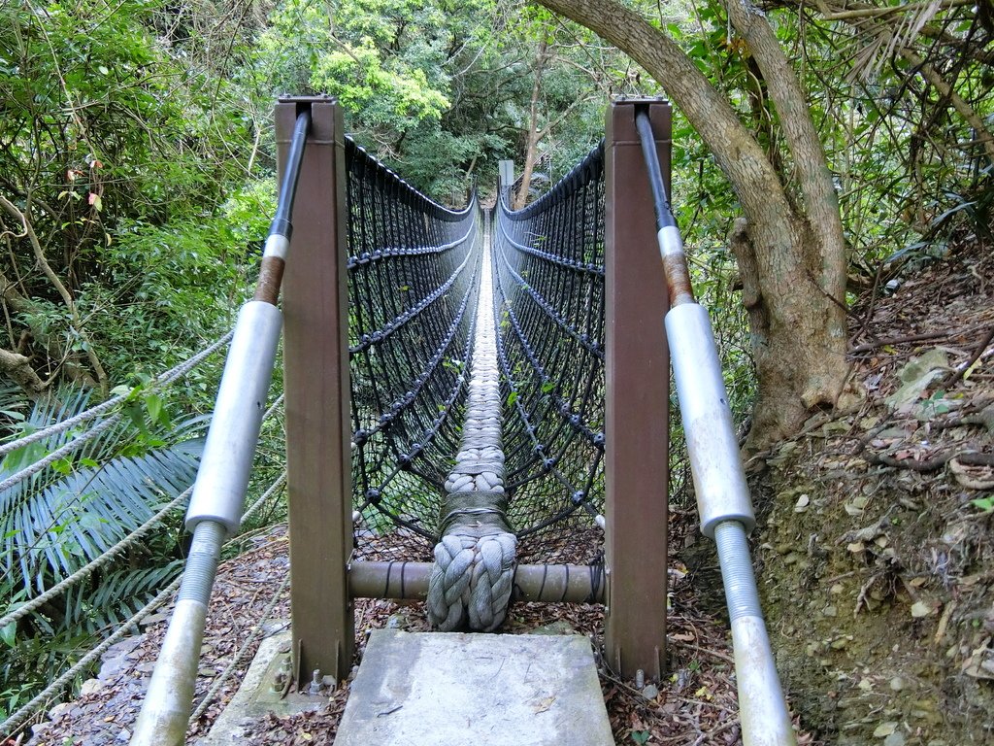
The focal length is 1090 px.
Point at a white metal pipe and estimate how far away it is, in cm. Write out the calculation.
Pixel: (708, 421)
Opposite edges: (684, 303), (728, 519)
Size in the image = √((728 − 684)² + (519 − 303)²) = 220 px
Actual size ≈ 35.8 cm
Depth = focal length × actual size / size in the image = 1090 × 35.8 / 220 = 177.4 cm
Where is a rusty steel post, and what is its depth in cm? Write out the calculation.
Pixel: (319, 395)
Opposite edges: (315, 100), (327, 673)
Size in the image = √((327 − 315)² + (673 − 100)²) = 573 px
Actual size ≈ 137.7 cm
Depth = focal length × actual size / size in the image = 1090 × 137.7 / 573 = 261.9 cm
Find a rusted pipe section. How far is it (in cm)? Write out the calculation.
Pixel: (522, 583)
Opposite edges: (348, 579), (604, 585)
Size in the image = √((604 − 348)² + (585 − 579)²) = 256 px
Actual size ≈ 63.7 cm
Depth = focal length × actual size / size in the image = 1090 × 63.7 / 256 = 271.2 cm
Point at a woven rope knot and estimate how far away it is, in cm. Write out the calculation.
Pixel: (471, 581)
Opposite edges: (448, 630), (493, 533)
Size in the image = √((493 − 448)² + (630 − 533)²) = 107 px
Actual size ≈ 26.8 cm
Depth = focal length × actual size / size in the image = 1090 × 26.8 / 107 = 273.0 cm
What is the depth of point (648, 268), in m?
2.593
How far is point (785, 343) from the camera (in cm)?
297.3
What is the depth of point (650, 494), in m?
2.612
